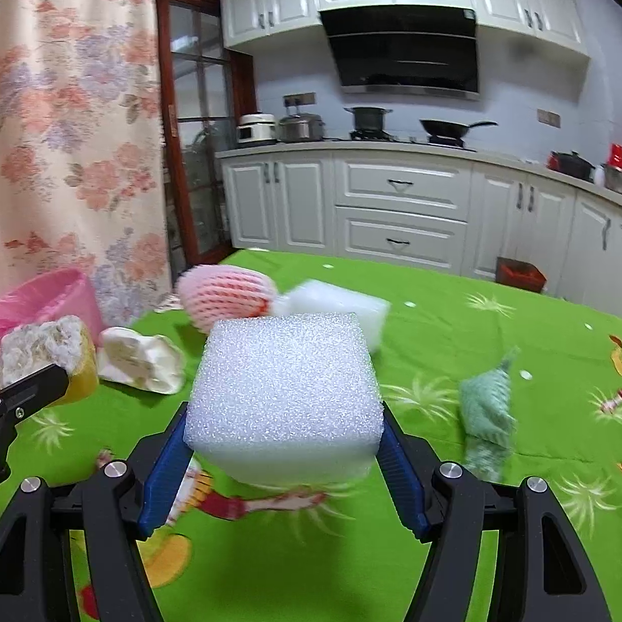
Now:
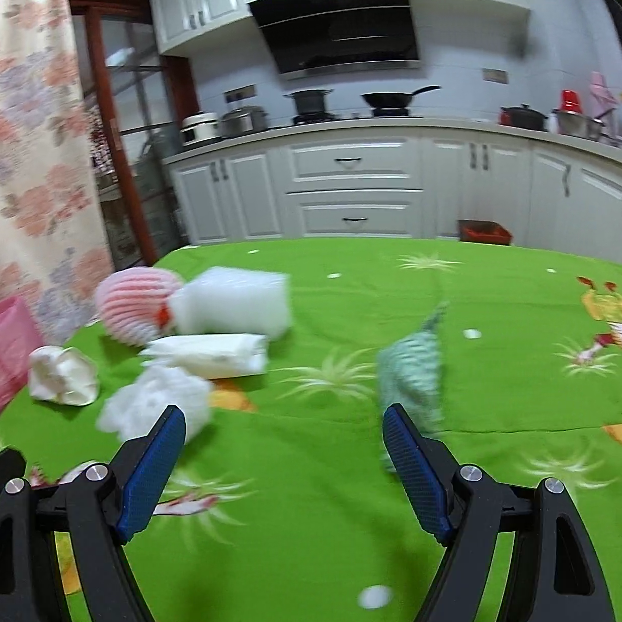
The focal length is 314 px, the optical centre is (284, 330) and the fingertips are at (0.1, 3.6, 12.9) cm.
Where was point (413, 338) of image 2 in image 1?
[494, 374]
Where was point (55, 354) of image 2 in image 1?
[142, 339]
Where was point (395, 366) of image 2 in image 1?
[484, 396]
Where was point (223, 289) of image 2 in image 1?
[327, 305]
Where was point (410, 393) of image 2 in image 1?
[495, 418]
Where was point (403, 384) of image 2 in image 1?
[491, 411]
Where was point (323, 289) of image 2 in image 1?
[402, 316]
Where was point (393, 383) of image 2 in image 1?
[481, 409]
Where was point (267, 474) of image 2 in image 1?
[373, 477]
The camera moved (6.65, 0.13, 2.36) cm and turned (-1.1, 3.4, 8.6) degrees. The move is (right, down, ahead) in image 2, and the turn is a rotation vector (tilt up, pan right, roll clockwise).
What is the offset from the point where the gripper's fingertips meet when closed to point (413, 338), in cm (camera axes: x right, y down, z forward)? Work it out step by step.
In image 1: (494, 374)
Lens distortion: too large to triangulate
Depth by eye ≈ 17.3 cm
Right of the camera ≈ 7.6 cm
Down from the camera ≈ 0.5 cm
From the fingertips = (right, down, depth) - fingertips = (7.6, 0.5, 17.3) - (0.1, 3.6, 12.9) = (7.5, -3.1, 4.4) cm
Would closing now pinch that exact spot? no
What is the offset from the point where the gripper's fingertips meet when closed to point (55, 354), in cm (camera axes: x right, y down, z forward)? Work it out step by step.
In image 1: (142, 339)
Lens distortion: too large to triangulate
Depth by eye ≈ 21.6 cm
Right of the camera ≈ -19.6 cm
Down from the camera ≈ 2.1 cm
From the fingertips = (right, down, depth) - fingertips = (-19.6, 2.1, 21.6) - (0.1, 3.6, 12.9) = (-19.7, -1.5, 8.7) cm
Would closing now pinch that exact spot? no
